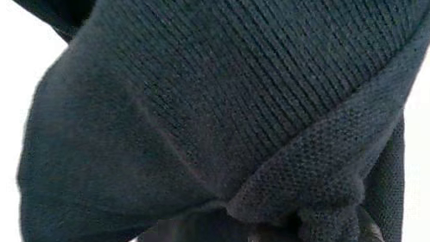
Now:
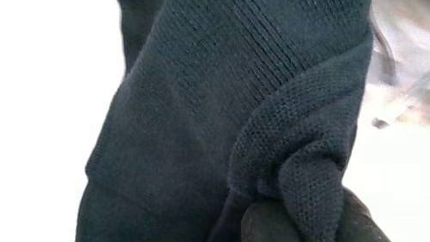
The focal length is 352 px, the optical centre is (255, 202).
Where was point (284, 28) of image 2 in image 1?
moved
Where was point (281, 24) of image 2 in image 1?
moved
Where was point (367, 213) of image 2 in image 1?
on the gripper
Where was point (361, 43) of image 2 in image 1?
on the gripper
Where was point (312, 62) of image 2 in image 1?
moved
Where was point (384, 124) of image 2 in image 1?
hidden
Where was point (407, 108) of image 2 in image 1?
hidden
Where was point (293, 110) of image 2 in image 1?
moved
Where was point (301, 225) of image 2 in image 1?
on the gripper
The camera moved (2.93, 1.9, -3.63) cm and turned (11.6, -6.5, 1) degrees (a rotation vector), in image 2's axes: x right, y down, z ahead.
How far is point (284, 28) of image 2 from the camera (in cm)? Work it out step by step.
In image 1: it moved, so can't triangulate
Estimated depth ≈ 7.2 cm
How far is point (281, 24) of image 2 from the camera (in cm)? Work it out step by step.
In image 1: it moved, so can't triangulate
Estimated depth ≈ 7.2 cm
